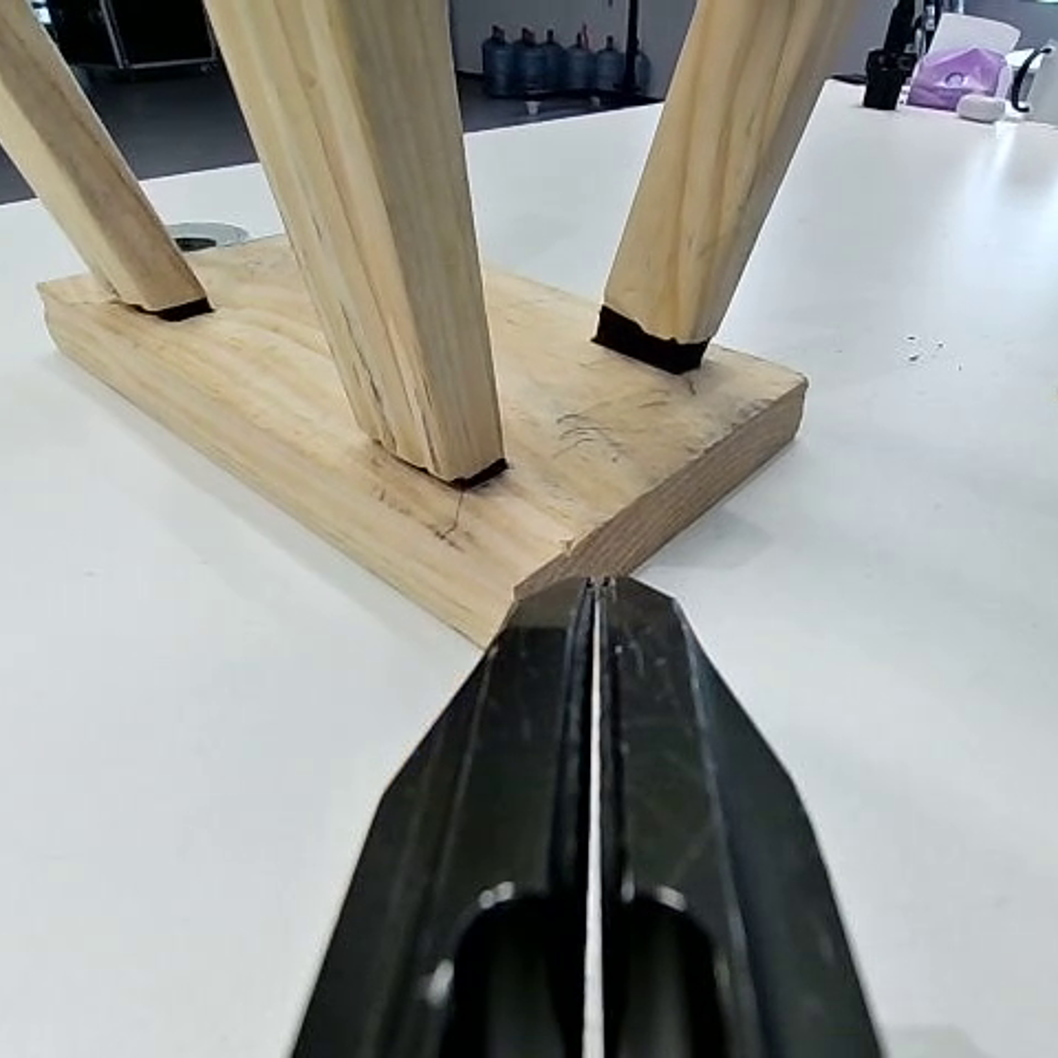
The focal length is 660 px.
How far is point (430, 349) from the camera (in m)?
0.125
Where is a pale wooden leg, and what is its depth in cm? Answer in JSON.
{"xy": [7, 65], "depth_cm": 17.0}
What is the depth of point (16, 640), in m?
0.150
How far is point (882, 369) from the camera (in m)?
0.284
